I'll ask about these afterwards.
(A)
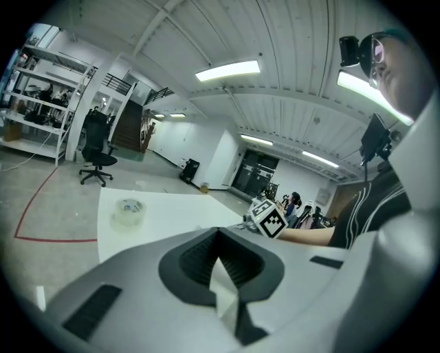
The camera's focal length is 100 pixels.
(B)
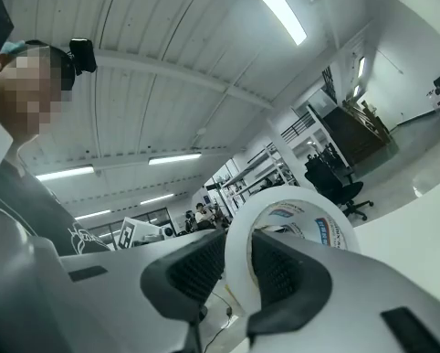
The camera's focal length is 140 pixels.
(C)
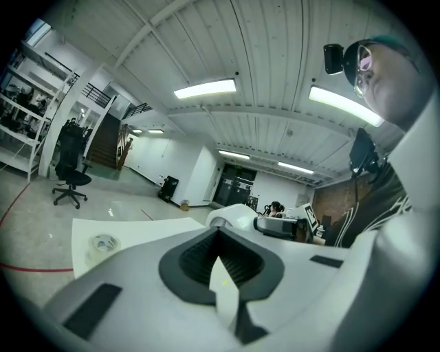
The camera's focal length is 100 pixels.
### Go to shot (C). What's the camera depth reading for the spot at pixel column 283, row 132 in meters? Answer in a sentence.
The estimated depth of the spot at pixel column 283, row 132 from the camera is 1.98 meters.

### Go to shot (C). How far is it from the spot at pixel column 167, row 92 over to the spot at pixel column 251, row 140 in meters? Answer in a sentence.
The actual distance between the spot at pixel column 167, row 92 and the spot at pixel column 251, row 140 is close to 2.49 meters.

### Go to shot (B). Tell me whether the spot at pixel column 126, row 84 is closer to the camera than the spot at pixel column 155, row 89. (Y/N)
Y.

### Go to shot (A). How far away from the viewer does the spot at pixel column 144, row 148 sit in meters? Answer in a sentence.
The estimated depth of the spot at pixel column 144, row 148 from the camera is 3.57 meters.

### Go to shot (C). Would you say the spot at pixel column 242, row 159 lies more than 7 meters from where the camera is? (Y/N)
N.

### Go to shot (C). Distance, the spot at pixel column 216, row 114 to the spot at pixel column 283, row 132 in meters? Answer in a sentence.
The spot at pixel column 283, row 132 lies at a distance from the spot at pixel column 216, row 114 of about 1.58 meters.

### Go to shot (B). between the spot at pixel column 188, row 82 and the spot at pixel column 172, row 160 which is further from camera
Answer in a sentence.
Looking at the spot at pixel column 188, row 82 and the spot at pixel column 172, row 160, the one further back is the spot at pixel column 172, row 160.

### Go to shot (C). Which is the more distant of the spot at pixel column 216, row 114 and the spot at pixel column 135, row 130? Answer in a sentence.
Comparing how far the spot at pixel column 216, row 114 and the spot at pixel column 135, row 130 are from the camera, the farther is the spot at pixel column 135, row 130.

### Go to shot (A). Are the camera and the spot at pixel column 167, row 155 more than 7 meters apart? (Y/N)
N.

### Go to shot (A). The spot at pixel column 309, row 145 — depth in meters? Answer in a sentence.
Relative to the camera, the spot at pixel column 309, row 145 sits at a depth of 2.37 meters.

